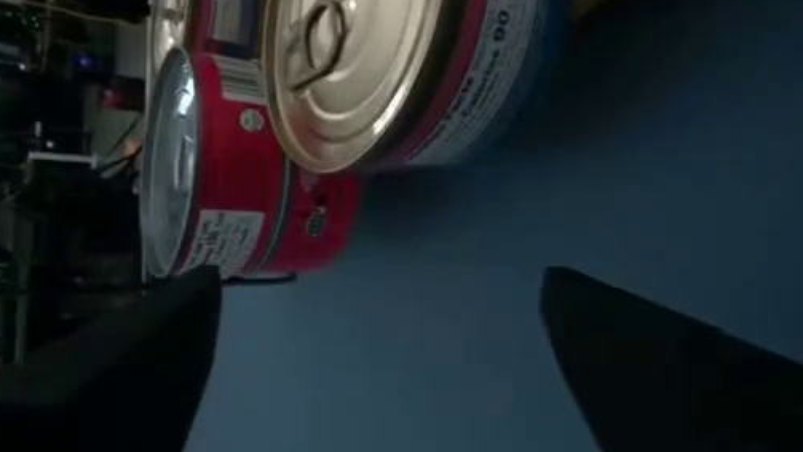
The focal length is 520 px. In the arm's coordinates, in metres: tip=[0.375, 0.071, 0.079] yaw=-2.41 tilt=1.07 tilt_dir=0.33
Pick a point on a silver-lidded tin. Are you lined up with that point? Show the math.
Silver-lidded tin: pixel (417, 15)
Going straight down, the gripper lands at: (618, 257)
Offset right in the image ≈ 0.003 m
Offset up in the image ≈ 0.057 m
Image right, in the arm's axes = (cos(yaw), sin(yaw)) = (cos(-2.41), sin(-2.41)) = (-0.744, -0.668)
Image up, in the arm's axes = (-sin(yaw), cos(yaw)) = (0.668, -0.744)
Move = offset right · image right + offset up · image up = 0.003 · (-0.744, -0.668) + 0.057 · (0.668, -0.744) = (0.036, -0.044) m
Target = tip + move = (0.375, 0.071) + (0.036, -0.044) = (0.411, 0.027) m
Distance to move = √(0.036² + (-0.044)²) = 0.057 m
Lined up (within 0.02 m)? 0.057 ≥ 0.02, so no
